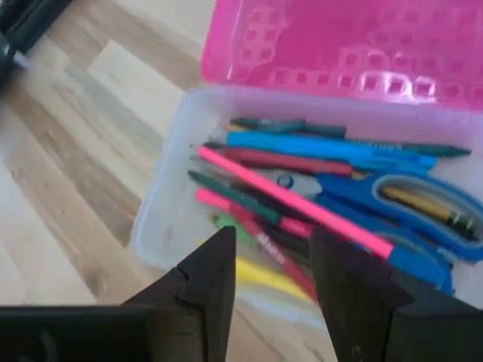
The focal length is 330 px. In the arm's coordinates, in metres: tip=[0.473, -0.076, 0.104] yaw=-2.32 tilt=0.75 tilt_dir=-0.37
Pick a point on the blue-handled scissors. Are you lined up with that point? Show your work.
Blue-handled scissors: at (423, 215)
Going straight down, the gripper lands at: (314, 265)
Gap right in the image ~ 0.063 m
Gap up in the image ~ 0.023 m
Image right, in the arm's axes = (cos(yaw), sin(yaw)) = (cos(-2.32), sin(-2.32)) = (-0.681, -0.732)
Image up, in the arm's axes = (-sin(yaw), cos(yaw)) = (0.732, -0.681)
Move = gap right * image right + gap up * image up = 0.063 * (-0.681, -0.732) + 0.023 * (0.732, -0.681) = (-0.026, -0.062) m
Goal = tip + move = (0.473, -0.076) + (-0.026, -0.062) = (0.447, -0.138) m
Distance to move = sqrt((-0.026)**2 + (-0.062)**2) = 0.067 m
Lined up (within 0.02 m)? 0.067 >= 0.02, so no
